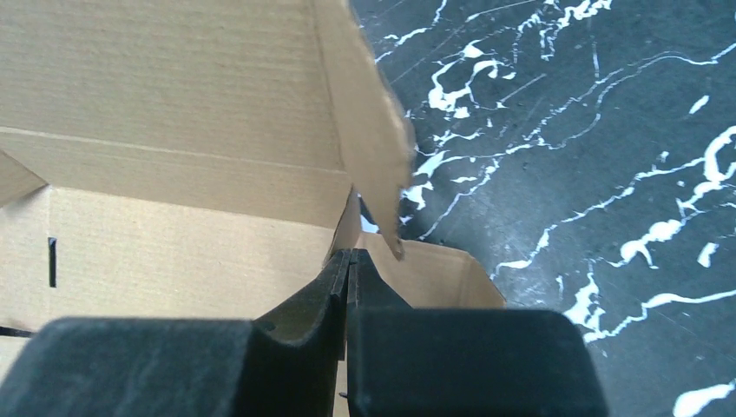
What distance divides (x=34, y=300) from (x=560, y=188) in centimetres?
29.9

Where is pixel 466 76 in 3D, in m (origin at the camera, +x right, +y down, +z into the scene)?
(0.052, -0.073, 0.201)

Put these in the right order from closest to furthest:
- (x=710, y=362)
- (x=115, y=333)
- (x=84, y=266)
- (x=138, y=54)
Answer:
(x=115, y=333) < (x=138, y=54) < (x=710, y=362) < (x=84, y=266)

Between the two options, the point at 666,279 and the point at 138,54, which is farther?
the point at 666,279

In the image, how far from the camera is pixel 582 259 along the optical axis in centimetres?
18.0

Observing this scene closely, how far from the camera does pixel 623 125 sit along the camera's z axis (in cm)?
18.1

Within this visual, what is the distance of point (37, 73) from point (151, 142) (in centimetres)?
3.9

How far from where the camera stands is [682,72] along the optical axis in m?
0.176

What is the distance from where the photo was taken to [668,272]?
0.171m

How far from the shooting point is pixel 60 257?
0.705ft

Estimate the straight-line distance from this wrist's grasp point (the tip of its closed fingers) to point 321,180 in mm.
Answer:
33

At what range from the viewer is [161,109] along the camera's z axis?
0.419 feet

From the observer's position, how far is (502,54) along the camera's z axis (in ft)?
0.648

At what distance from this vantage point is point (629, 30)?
0.184 m

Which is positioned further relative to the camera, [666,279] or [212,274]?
[212,274]

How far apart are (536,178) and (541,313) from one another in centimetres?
17.0

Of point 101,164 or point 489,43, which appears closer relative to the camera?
point 101,164

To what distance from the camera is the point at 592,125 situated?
184 mm

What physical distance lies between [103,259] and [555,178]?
0.249 meters

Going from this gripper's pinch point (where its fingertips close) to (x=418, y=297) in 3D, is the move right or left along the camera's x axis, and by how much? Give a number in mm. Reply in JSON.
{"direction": "right", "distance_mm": 33}

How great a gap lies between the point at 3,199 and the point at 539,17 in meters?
0.304

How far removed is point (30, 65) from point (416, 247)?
16.7cm

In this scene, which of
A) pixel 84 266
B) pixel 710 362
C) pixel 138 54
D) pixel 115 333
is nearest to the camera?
pixel 115 333

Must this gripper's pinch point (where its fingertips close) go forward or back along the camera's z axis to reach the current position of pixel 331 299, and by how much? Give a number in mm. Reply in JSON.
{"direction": "back", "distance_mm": 59}

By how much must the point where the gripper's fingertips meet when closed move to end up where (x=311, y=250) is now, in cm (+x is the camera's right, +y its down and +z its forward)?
(-2.2, 0.2, 4.8)

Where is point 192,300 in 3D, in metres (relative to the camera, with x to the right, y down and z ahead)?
(-0.097, 0.048, 0.205)

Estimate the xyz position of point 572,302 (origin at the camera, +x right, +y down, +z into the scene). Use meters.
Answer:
(0.098, 0.043, 0.179)
